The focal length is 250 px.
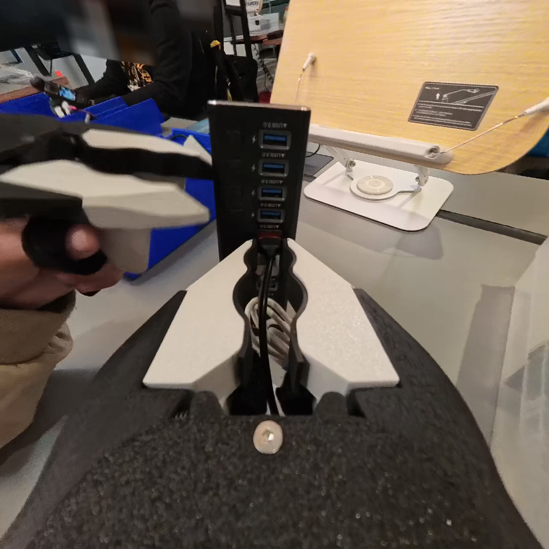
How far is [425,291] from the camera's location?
30.6 centimetres

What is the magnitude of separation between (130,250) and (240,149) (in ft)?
0.276

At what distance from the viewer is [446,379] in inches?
2.59

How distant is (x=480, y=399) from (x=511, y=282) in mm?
159

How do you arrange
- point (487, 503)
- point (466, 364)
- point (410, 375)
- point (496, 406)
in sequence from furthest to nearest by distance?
point (466, 364) → point (496, 406) → point (410, 375) → point (487, 503)

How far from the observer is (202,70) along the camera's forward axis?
3.584 ft

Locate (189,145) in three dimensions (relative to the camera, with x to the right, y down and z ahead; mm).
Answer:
(-171, -260, 486)

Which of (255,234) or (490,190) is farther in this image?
(490,190)

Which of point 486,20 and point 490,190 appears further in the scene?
point 490,190

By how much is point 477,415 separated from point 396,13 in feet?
1.384

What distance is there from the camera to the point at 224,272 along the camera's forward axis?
104 millimetres

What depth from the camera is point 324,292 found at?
9.4cm

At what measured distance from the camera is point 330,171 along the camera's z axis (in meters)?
0.514

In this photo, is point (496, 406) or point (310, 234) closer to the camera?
point (496, 406)

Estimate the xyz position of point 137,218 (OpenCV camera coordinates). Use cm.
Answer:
(-6.7, -2.8, 11.9)

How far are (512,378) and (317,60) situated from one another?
16.93 inches

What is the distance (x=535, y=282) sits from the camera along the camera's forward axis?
232 mm

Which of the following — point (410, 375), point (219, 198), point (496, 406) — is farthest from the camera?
point (496, 406)

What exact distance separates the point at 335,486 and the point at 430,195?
1.590ft

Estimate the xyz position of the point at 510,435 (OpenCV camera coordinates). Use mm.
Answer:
(182, 124, 198)

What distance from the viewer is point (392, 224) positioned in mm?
384

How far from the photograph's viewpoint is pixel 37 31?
2.356 meters

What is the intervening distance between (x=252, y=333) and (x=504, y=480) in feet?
0.705
